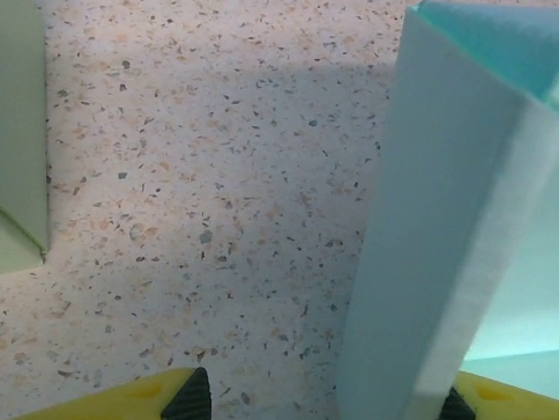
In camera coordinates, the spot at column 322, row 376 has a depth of 13.6 centimetres.
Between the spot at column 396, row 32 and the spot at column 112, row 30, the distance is 12.4 centimetres.
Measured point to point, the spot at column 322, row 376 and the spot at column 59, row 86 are 14.7 centimetres apart.
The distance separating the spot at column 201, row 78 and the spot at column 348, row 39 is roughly 6.7 centimetres.
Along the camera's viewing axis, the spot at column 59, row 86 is 18.2 centimetres out.
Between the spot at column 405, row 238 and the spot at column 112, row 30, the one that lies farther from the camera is the spot at column 112, row 30.
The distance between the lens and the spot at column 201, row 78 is 18.7 centimetres.
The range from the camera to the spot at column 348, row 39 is 20.1 centimetres.
